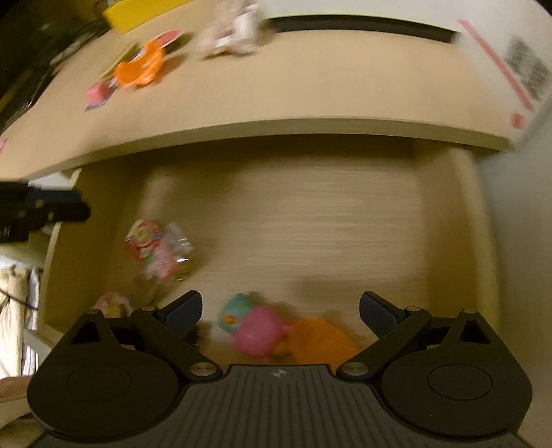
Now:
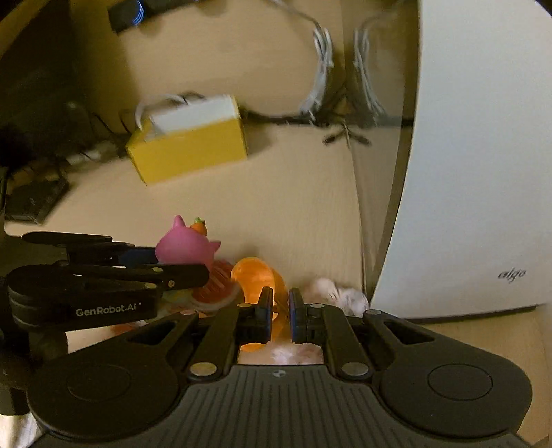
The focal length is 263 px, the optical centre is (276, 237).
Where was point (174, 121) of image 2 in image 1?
out of view
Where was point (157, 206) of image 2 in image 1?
[133, 42]
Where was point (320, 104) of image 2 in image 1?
out of view
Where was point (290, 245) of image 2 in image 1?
hidden
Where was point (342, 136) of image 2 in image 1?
out of view
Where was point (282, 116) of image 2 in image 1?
out of view
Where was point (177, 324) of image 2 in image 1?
on the gripper
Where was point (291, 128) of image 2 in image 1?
out of view
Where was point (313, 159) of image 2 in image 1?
out of view
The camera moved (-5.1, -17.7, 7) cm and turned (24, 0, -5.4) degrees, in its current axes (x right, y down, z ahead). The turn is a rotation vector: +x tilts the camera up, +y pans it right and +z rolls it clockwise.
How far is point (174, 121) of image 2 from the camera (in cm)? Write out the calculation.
In image 1: out of view, so can't triangulate
Depth by eye ≈ 50.9 cm
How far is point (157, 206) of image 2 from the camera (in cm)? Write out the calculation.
In image 1: (133, 42)
Lens distortion: too large to triangulate
Depth by eye ≈ 40.0 cm
